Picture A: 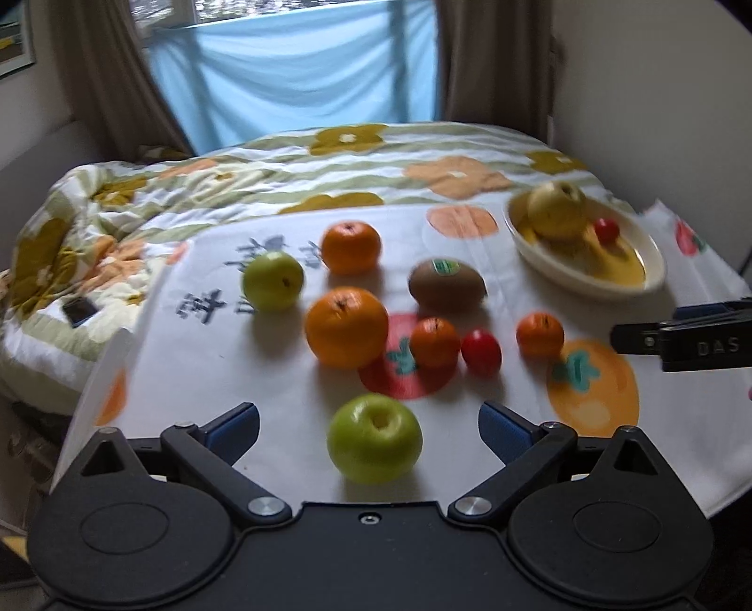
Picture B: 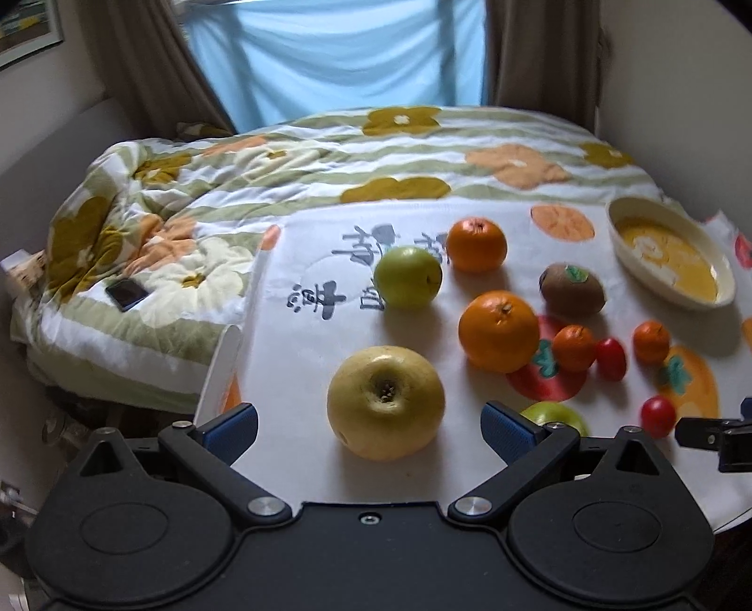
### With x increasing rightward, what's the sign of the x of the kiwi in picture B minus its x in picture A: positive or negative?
Positive

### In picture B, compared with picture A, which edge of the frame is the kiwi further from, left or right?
Left

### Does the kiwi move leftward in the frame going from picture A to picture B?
No

